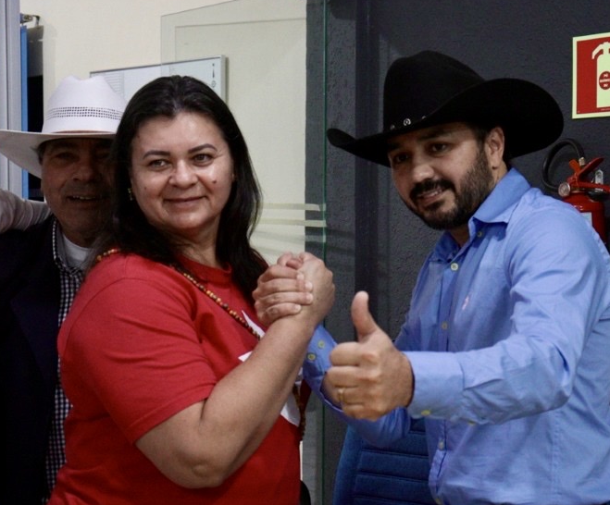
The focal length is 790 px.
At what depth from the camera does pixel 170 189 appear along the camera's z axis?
4.95 feet

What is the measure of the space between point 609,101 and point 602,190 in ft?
1.00

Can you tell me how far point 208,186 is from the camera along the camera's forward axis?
154 cm

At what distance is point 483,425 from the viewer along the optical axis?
153 centimetres

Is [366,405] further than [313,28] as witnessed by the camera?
No

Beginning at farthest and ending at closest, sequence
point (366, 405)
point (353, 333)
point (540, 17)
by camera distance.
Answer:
point (353, 333)
point (540, 17)
point (366, 405)

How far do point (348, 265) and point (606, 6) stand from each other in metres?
1.35

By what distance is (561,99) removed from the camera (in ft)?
8.21

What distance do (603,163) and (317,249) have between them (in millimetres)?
1250

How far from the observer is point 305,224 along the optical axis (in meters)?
3.29

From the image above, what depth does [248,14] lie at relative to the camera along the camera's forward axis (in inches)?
132

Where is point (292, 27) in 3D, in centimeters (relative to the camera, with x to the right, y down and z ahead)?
(-5, -93, 329)

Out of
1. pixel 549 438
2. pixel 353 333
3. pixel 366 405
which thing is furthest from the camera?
pixel 353 333

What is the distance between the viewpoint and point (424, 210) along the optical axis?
165 centimetres

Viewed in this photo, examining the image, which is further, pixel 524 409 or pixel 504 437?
pixel 504 437

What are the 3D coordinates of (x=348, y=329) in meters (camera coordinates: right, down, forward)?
(0.18, 0.32, 3.23)

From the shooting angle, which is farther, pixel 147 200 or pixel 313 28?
pixel 313 28

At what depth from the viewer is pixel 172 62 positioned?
3.65m

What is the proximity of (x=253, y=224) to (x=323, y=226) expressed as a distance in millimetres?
1474

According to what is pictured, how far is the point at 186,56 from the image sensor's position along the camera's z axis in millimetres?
3584

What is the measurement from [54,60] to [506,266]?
4030 mm

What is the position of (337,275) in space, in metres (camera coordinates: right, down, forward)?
(0.13, 0.09, 3.23)

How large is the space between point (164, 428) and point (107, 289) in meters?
0.27
